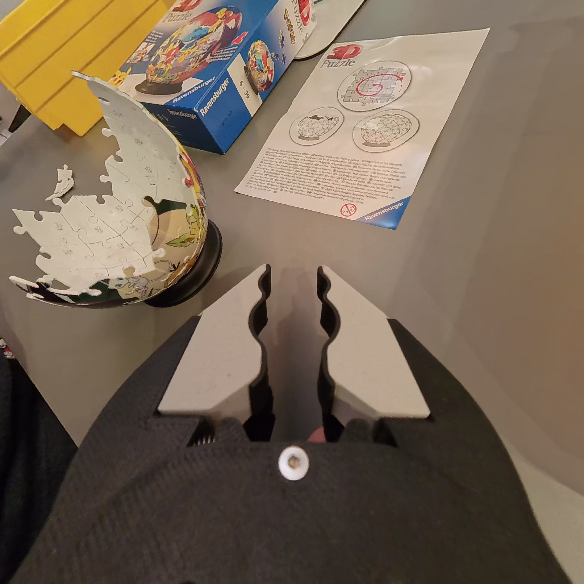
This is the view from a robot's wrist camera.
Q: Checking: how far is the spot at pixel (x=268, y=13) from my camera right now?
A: 0.236 m.
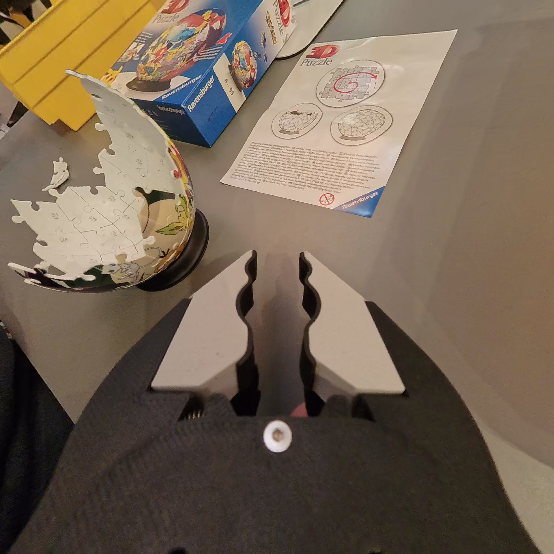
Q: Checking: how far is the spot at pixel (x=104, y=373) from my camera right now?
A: 0.189 m.
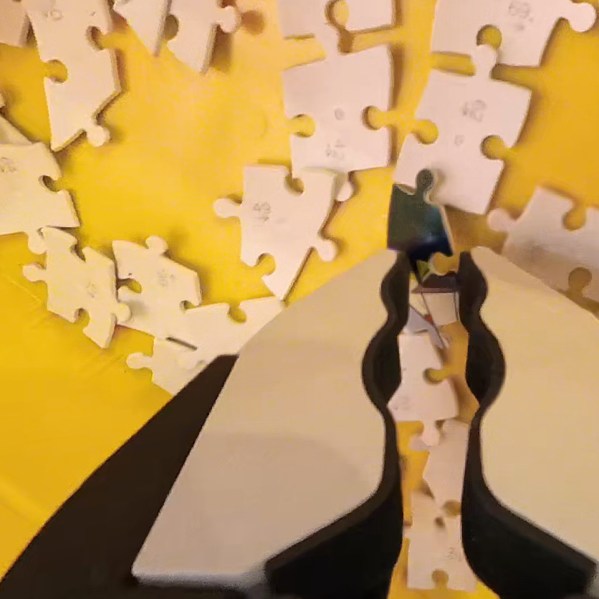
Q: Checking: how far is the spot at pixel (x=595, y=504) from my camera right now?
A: 0.063 m.
